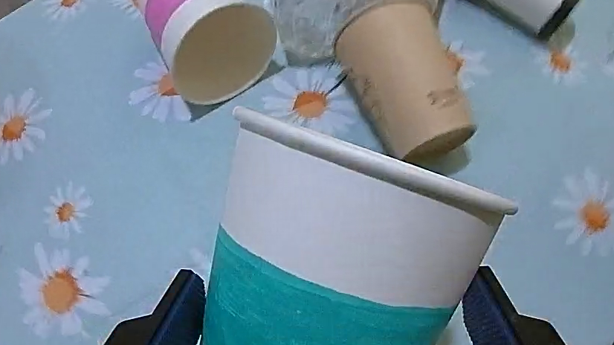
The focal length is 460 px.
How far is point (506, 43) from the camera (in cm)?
34.4
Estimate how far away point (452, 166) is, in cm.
29.0
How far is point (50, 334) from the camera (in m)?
0.223
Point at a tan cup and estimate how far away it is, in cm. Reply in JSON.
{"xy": [391, 50], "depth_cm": 25.6}
